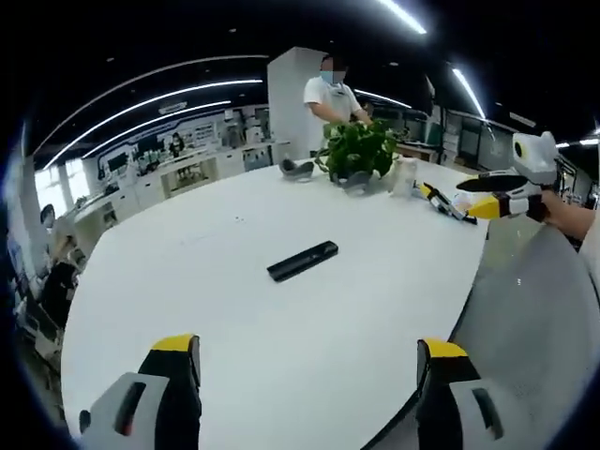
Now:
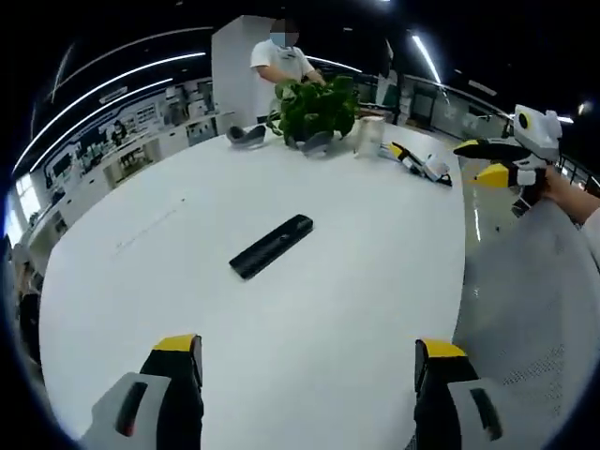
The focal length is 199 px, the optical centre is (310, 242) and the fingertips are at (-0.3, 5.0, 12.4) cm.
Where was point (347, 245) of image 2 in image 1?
[364, 267]
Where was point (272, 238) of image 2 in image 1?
[303, 256]
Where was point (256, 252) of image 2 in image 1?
[289, 264]
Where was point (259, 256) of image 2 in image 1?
[291, 267]
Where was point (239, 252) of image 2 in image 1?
[275, 263]
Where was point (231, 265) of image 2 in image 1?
[267, 270]
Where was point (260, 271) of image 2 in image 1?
[291, 277]
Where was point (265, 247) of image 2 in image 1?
[297, 261]
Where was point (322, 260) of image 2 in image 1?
[340, 276]
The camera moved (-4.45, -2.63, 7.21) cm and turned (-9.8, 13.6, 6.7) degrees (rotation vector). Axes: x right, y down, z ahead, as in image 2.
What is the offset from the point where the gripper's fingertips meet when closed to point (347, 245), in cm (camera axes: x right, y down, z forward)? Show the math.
In image 1: (364, 267)
Lens distortion: small
Without the rotation = (364, 267) rotated by (9.8, -13.6, -6.7) degrees = (316, 229)
Parallax in x = 316 - 347 = -31 px
Pixels from centre = 316 - 310 = 6 px
Depth = (focal length · move right - pixels from centre · move ahead) / parallax = (199 · (-4.45) - 6 · 7.21) / (-31) = (-885.55 - 43.26) / (-31) = -928.81 / (-31) = 30.0 cm
Right of the camera = (x - centre x) · depth / focal length = (347 - 310) · 30.0 / 199 = 5.6 cm
Down from the camera = (y - centre y) · depth / focal length = (245 - 242) · 30.0 / 199 = 0.5 cm
Offset = (right, down, depth) - fingertips = (5.6, 0.5, 30.0) - (-0.3, 5.0, 12.4) = (5.9, -4.5, 17.6) cm
Would the fingertips close on that exact spot? no
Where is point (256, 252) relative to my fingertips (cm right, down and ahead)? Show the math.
In image 1: (289, 264)
Lens distortion: small
Without the rotation = (289, 264) rotated by (9.8, -13.6, -6.7) degrees = (240, 235)
Parallax in y = 235 - 252 = -17 px
Pixels from centre = 235 - 242 = -7 px
Depth = (focal length · move down - pixels from centre · move ahead) / parallax = (199 · (-2.63) - (-7) · 7.21) / (-17) = (-523.37 - (-50.47)) / (-17) = -472.9 / (-17) = 27.8 cm
Right of the camera ≈ -7.8 cm
Down from the camera ≈ 1.5 cm
Offset = (right, down, depth) - fingertips = (-7.8, 1.5, 27.8) - (-0.3, 5.0, 12.4) = (-7.5, -3.5, 15.4) cm
Would the fingertips close on that exact spot? no
